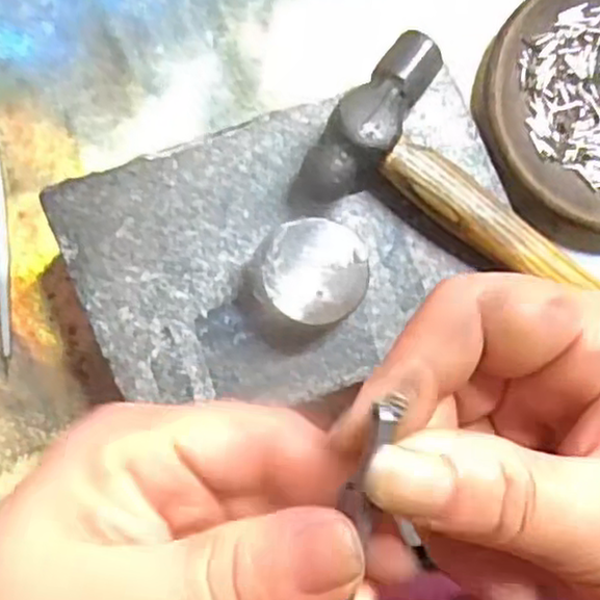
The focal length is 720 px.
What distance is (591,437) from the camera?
15.6cm

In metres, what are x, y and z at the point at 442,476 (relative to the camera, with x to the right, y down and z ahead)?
(0.027, 0.034, 0.137)

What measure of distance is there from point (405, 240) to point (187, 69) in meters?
0.13

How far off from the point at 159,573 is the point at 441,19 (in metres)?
0.27

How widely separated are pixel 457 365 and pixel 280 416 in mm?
42

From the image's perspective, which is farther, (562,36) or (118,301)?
(562,36)

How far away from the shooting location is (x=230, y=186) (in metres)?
0.25

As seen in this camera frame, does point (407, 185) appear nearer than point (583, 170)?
Yes

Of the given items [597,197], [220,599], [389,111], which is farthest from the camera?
[597,197]

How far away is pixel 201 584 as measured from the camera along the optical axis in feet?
0.47

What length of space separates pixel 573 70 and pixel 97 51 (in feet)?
0.68

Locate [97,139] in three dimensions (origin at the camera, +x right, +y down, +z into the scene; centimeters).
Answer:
(-8.6, -6.8, 30.9)

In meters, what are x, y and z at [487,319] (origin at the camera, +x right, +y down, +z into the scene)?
(0.040, 0.004, 0.155)

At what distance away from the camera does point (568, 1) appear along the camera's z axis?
1.048 feet

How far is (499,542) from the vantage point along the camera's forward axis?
139 millimetres

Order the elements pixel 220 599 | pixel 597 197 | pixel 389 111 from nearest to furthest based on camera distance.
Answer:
pixel 220 599 < pixel 389 111 < pixel 597 197

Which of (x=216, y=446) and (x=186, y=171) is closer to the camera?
(x=216, y=446)

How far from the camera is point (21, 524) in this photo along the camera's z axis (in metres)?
0.15

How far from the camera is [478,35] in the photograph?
327mm

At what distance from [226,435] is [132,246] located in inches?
4.10

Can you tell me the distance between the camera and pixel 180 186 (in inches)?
9.78

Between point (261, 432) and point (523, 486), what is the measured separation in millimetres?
58

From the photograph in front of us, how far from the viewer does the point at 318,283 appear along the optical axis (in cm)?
22.7
